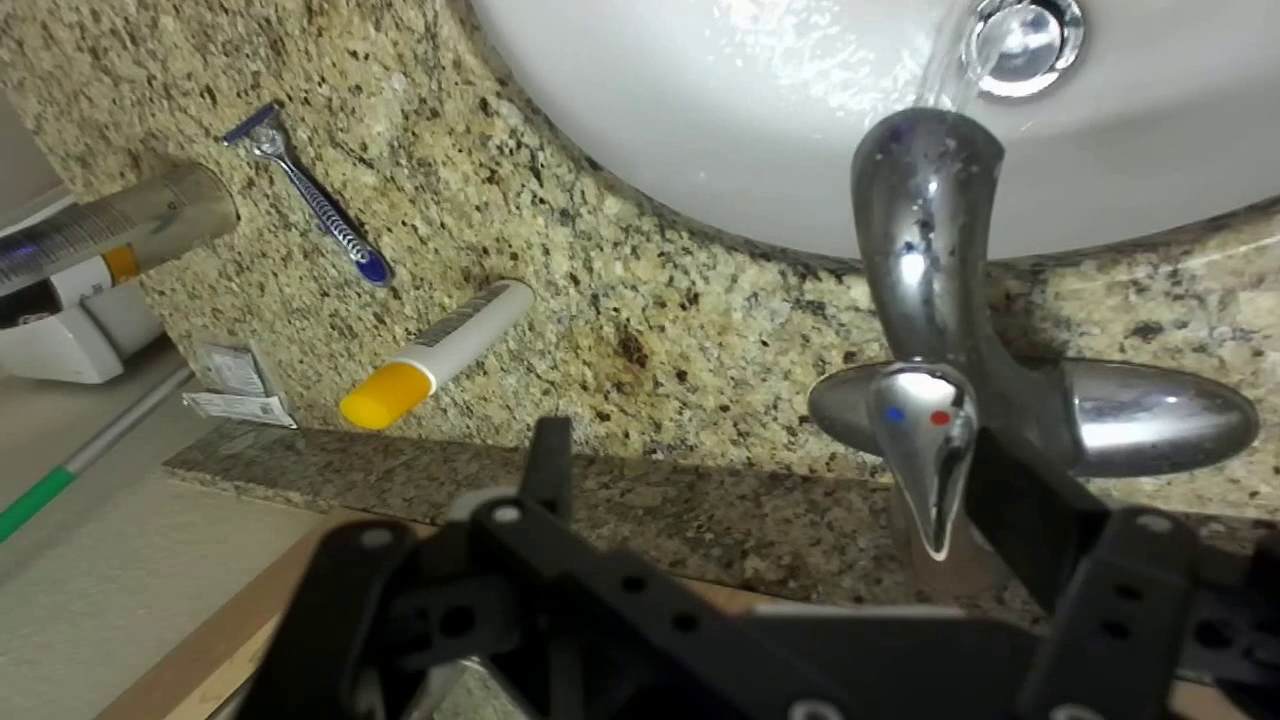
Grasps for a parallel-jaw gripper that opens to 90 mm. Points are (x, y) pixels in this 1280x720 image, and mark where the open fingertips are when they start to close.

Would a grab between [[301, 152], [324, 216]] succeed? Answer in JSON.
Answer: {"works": false, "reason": "slips"}

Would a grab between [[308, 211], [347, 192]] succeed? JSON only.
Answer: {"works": true}

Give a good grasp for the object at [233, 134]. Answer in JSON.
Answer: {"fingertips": [[328, 242], [373, 213]]}

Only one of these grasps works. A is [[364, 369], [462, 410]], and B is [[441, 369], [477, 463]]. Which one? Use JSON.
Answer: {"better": "A", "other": "slips"}

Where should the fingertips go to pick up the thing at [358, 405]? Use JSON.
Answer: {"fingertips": [[395, 326], [426, 424]]}

